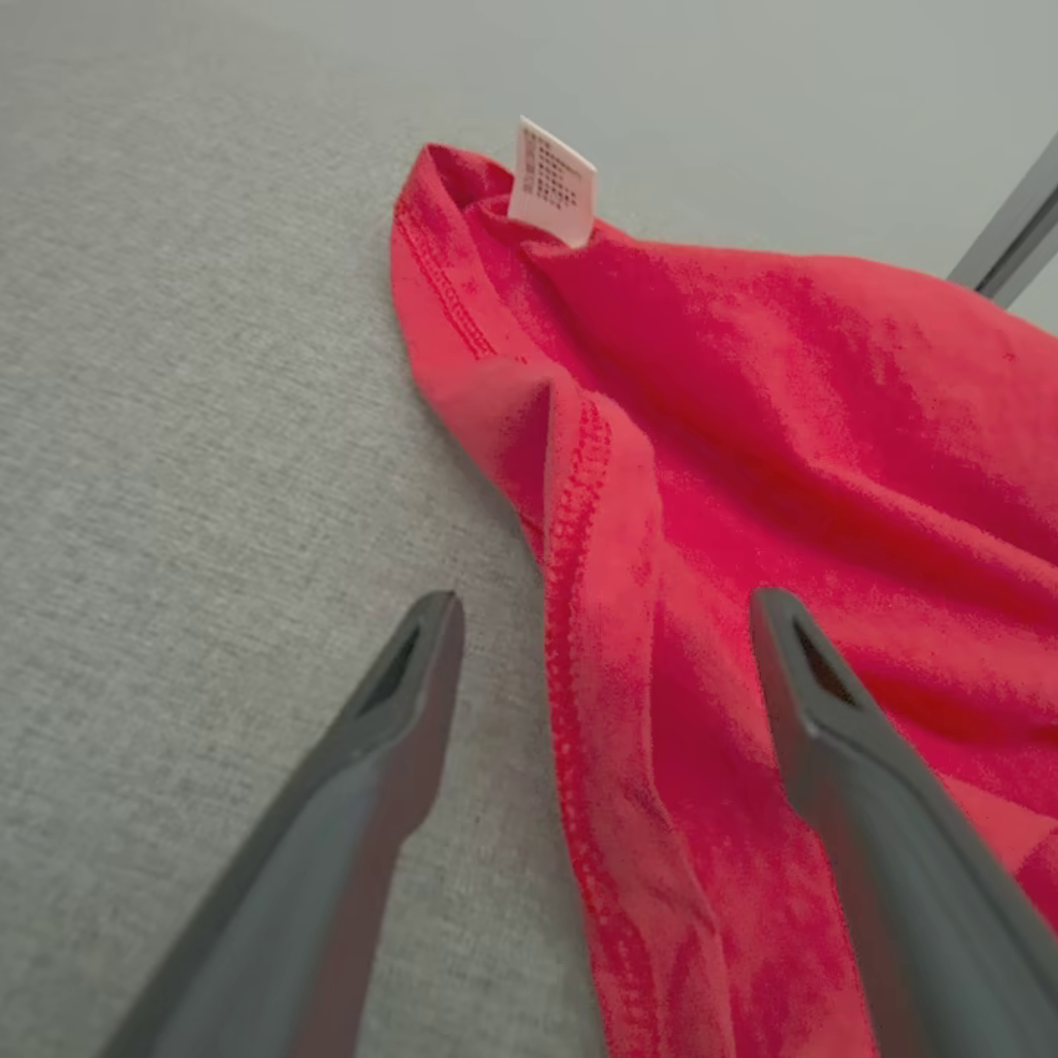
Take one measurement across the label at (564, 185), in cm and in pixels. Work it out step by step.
Actual span ≈ 2.2 cm
Opposite edges: (514, 179), (594, 189)
Span in pixels = √((594 − 514)² + (189 − 179)²) = 81 px
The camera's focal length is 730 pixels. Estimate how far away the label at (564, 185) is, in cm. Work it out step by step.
Distance from the camera = focal length × actual span / span in pixels = 730 × 2.2 / 81 = 19.8 cm
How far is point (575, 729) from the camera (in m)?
0.12
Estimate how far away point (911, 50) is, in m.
0.52
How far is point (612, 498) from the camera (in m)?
0.14
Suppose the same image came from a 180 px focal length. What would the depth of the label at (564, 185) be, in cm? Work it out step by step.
Distance from the camera = focal length × actual span / span in pixels = 180 × 2.2 / 81 = 4.9 cm
